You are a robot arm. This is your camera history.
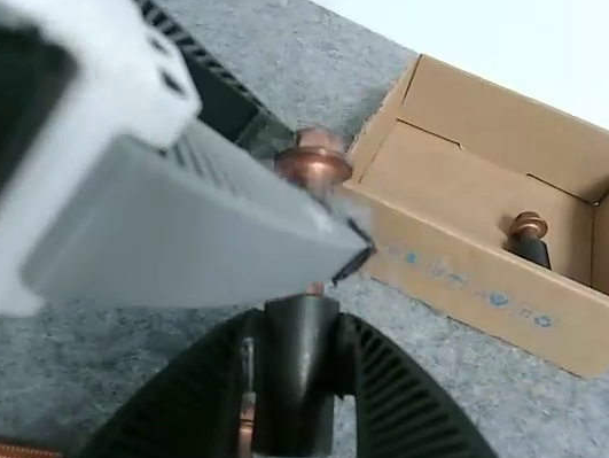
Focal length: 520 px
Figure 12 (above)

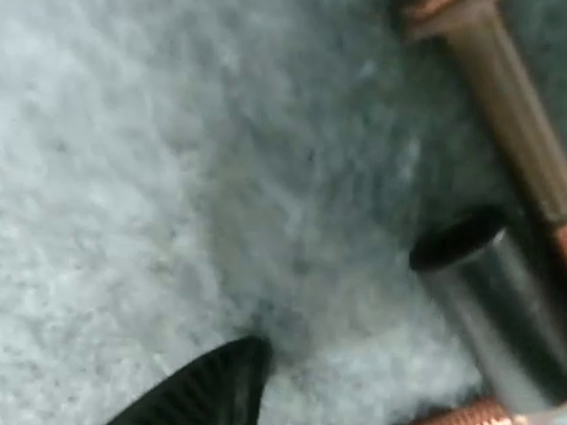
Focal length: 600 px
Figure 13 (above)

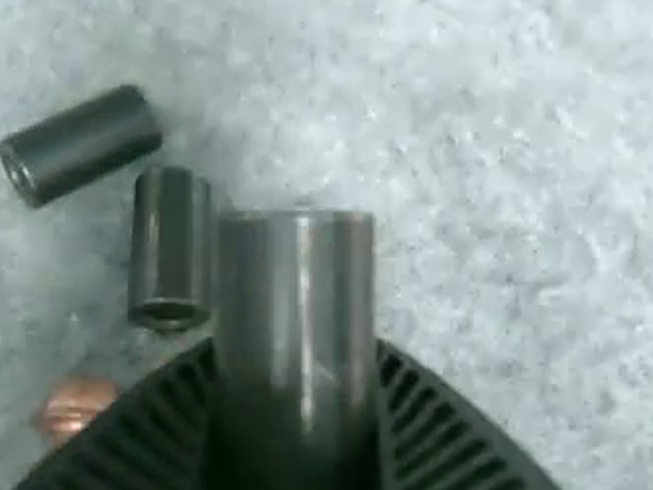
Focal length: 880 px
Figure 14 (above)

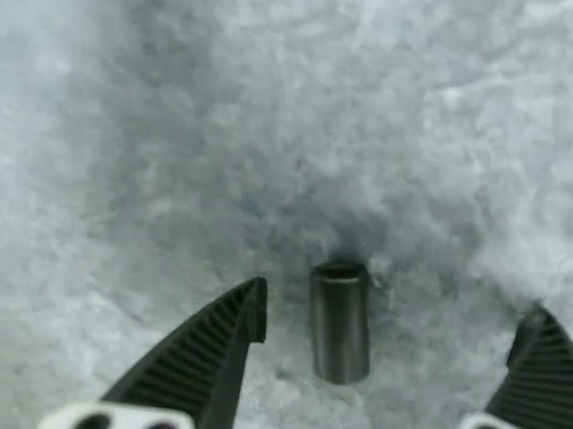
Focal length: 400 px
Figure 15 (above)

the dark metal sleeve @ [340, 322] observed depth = 13 cm
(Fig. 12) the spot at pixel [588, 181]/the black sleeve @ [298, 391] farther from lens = the spot at pixel [588, 181]
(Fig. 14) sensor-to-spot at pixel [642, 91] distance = 27 cm
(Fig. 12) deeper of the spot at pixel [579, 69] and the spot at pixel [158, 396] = the spot at pixel [579, 69]
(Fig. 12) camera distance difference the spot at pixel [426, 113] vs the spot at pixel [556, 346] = 12 cm
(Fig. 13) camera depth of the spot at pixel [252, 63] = 10 cm
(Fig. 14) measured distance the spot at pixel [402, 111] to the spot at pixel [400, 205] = 3 cm
